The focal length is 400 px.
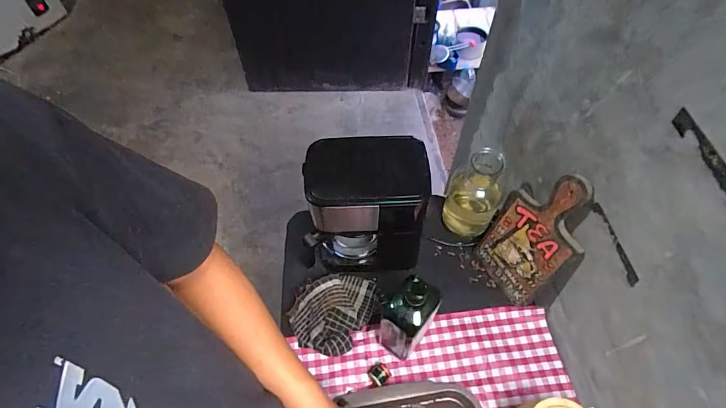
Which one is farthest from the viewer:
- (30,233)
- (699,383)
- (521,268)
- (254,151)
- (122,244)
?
(254,151)

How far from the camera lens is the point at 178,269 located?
346 mm

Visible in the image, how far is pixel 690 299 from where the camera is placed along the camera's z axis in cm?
44.7

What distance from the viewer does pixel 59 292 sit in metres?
0.200

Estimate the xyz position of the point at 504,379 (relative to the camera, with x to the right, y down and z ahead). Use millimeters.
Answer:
(248, 307, 703)

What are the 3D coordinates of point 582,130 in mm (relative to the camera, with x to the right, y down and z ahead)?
(333, -111, 610)

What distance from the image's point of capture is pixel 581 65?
0.607m

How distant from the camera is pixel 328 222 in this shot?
0.645 m

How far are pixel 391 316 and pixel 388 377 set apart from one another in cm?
15.2

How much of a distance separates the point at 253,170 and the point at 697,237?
172.2 centimetres

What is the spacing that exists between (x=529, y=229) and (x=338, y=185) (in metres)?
0.343

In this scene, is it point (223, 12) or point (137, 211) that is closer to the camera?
point (137, 211)

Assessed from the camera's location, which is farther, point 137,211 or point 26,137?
point 137,211

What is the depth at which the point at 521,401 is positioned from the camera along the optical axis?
2.238 feet

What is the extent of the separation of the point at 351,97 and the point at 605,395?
73.54 inches

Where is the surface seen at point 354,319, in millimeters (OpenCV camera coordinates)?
(-15, 210, 729)

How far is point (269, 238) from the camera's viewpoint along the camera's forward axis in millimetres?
1695

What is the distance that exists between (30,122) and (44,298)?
0.090 metres

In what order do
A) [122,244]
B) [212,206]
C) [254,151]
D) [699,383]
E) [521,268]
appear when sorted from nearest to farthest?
[122,244] → [212,206] → [699,383] → [521,268] → [254,151]

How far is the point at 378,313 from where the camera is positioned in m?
0.737

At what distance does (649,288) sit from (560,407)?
215 millimetres

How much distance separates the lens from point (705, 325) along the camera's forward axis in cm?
43.1

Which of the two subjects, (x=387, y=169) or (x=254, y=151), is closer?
(x=387, y=169)
